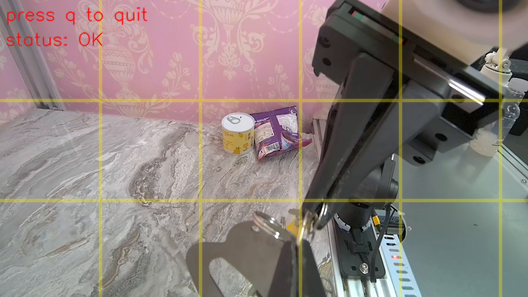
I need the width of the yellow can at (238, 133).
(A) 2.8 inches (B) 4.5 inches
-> A
